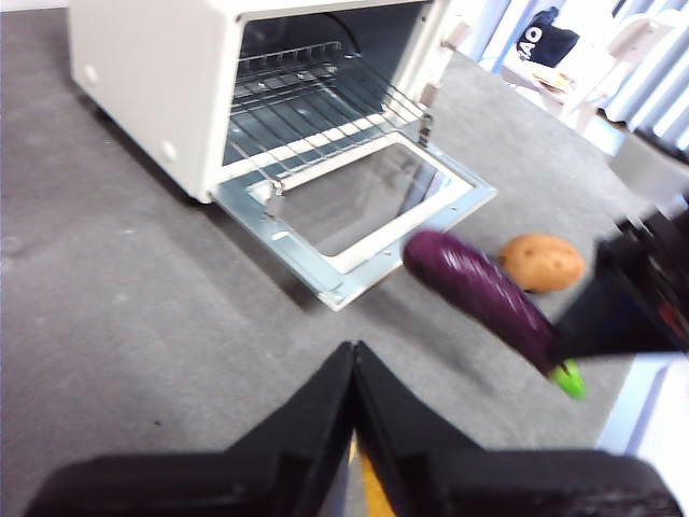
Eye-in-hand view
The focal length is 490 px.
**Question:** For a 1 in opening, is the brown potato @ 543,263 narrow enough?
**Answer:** No.

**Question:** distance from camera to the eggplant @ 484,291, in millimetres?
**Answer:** Depth: 348 mm.

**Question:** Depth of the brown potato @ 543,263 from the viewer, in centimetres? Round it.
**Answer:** 50 cm or so.

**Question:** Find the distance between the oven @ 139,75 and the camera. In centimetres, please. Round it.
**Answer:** I'd estimate 40 cm.

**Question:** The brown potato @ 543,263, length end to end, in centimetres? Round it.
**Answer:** close to 9 cm

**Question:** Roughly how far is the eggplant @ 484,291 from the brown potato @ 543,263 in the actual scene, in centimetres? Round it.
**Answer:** Close to 19 cm.

